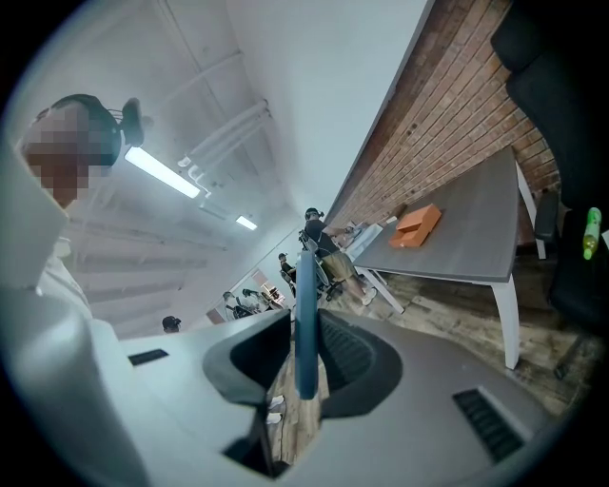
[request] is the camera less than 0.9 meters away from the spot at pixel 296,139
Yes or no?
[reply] No.
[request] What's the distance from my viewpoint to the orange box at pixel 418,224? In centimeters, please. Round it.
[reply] 62 centimeters.
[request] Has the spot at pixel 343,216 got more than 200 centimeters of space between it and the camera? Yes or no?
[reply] Yes.
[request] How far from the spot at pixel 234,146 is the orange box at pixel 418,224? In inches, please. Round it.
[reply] 82 inches.
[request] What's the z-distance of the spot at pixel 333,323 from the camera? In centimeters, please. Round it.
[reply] 9 centimeters.
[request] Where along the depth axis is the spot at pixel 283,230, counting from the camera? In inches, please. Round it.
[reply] 194 inches.
